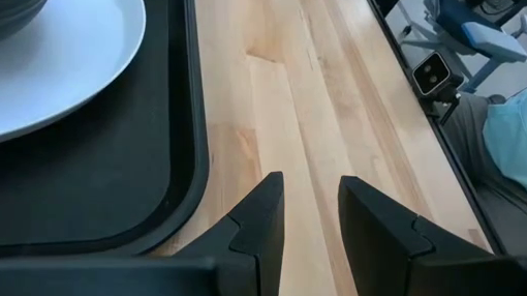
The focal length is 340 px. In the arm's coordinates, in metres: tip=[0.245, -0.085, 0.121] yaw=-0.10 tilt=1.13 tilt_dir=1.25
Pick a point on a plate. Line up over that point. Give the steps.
Plate: at (23, 80)
Where the gripper would land: (212, 289)
Error right in the image: about -0.141 m
Error up in the image: about 0.103 m
Image right, in the arm's axes = (cos(yaw), sin(yaw)) = (cos(-0.10), sin(-0.10)) = (0.995, -0.100)
Image up, in the arm's axes = (-sin(yaw), cos(yaw)) = (0.100, 0.995)
Move = error right * image right + error up * image up = -0.141 * (0.995, -0.100) + 0.103 * (0.100, 0.995) = (-0.130, 0.117) m
Target = tip + move = (0.245, -0.085) + (-0.130, 0.117) = (0.115, 0.032) m
Length of the move = sqrt((-0.130)^2 + 0.117^2) = 0.175 m
Lined up already (within 0.02 m)? 0.175 >= 0.02, so no
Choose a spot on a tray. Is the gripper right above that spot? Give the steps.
Tray: at (87, 187)
Where the gripper would land: (212, 289)
Error right in the image: about -0.083 m
Error up in the image: about 0.045 m
Image right, in the arm's axes = (cos(yaw), sin(yaw)) = (cos(-0.10), sin(-0.10)) = (0.995, -0.100)
Image up, in the arm's axes = (-sin(yaw), cos(yaw)) = (0.100, 0.995)
Move = error right * image right + error up * image up = -0.083 * (0.995, -0.100) + 0.045 * (0.100, 0.995) = (-0.078, 0.053) m
Target = tip + move = (0.245, -0.085) + (-0.078, 0.053) = (0.167, -0.032) m
Length of the move = sqrt((-0.078)^2 + 0.053^2) = 0.094 m
Lined up (within 0.02 m)? 0.094 >= 0.02, so no
